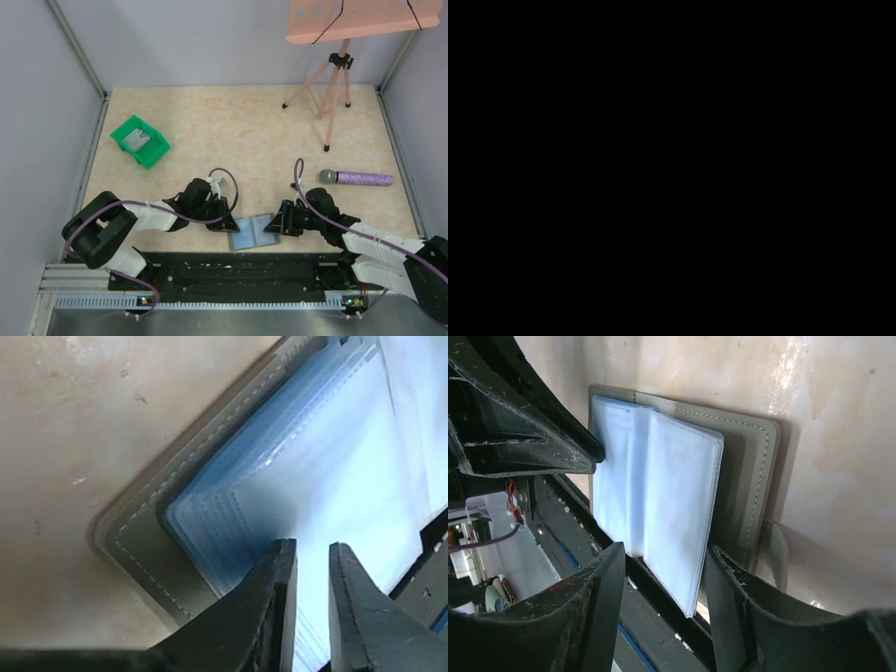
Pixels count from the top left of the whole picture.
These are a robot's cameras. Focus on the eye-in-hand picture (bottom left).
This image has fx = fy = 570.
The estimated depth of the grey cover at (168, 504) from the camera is 12 centimetres.
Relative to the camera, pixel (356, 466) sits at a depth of 14 centimetres.
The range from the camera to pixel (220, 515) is 12 centimetres.
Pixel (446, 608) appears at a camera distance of 30 centimetres.
